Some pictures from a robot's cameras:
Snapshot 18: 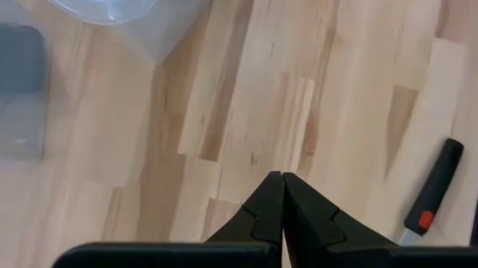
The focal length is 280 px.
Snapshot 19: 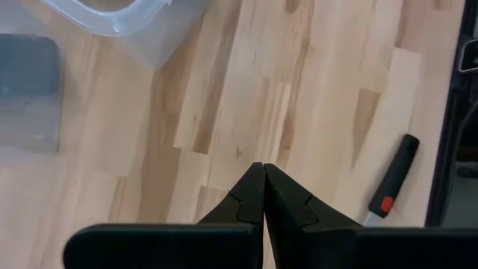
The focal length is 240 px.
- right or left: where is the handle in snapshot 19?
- Right.
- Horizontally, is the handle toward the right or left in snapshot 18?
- Right.
